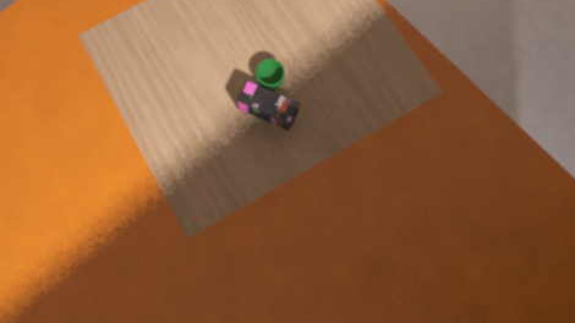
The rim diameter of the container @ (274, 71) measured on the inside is 38 mm.
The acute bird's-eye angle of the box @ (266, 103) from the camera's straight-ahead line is 69°.
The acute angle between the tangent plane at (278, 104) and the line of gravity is 90°.
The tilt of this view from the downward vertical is 15°.
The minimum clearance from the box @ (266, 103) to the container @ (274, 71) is 9 mm.
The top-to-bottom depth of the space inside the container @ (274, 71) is 20 mm.
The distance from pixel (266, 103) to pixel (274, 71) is 72 mm.
